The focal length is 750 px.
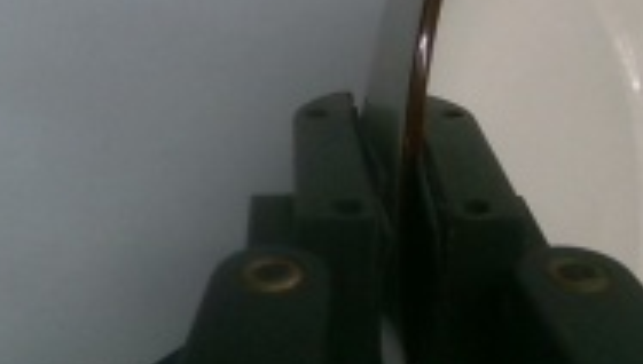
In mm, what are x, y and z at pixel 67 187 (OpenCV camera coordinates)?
(-46, 1, 133)

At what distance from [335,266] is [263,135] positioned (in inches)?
3.19

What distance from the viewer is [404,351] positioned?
8.7 centimetres

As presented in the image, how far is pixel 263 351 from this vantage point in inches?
2.49

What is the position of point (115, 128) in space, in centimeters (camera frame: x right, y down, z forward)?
(-3.9, -1.0, 14.0)

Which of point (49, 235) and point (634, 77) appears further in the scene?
point (634, 77)

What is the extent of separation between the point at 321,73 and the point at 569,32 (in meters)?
0.061

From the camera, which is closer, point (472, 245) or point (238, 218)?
point (472, 245)

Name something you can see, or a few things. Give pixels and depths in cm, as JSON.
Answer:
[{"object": "plate", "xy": [624, 42], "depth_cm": 18.9}]

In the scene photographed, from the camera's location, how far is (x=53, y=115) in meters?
0.135

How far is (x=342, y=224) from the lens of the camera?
0.259ft

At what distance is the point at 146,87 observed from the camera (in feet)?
0.477

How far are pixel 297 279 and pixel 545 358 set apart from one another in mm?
23

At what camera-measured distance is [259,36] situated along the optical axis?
16.3cm

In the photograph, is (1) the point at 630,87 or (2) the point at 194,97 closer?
(2) the point at 194,97

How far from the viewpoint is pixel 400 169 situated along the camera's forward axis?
8.8 cm

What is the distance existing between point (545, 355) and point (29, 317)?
0.089 metres

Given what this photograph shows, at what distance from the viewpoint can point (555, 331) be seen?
0.217 ft
